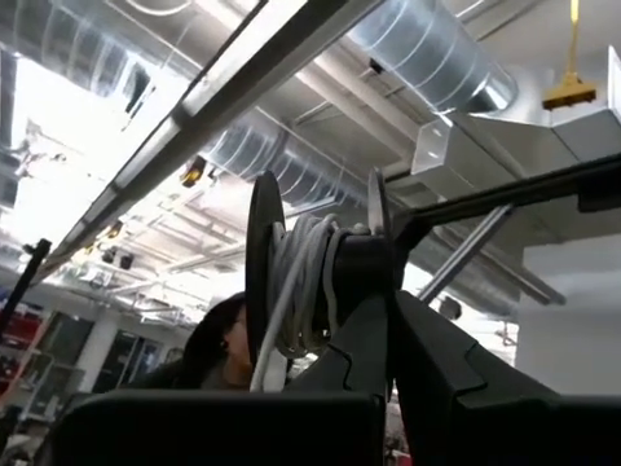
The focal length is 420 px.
1. Need the closer of the surface at (x=206, y=141) and the surface at (x=550, y=97) to the camera.
The surface at (x=550, y=97)
2. The surface at (x=446, y=250) and the surface at (x=421, y=74): which of them is farther from the lens?
The surface at (x=446, y=250)
3. Could you figure out which of the surface at (x=291, y=347) and the surface at (x=458, y=185) is farther away?
The surface at (x=458, y=185)
4. What depth would a depth sensor at the camera report for the surface at (x=588, y=344) in m?
Roughly 2.94 metres
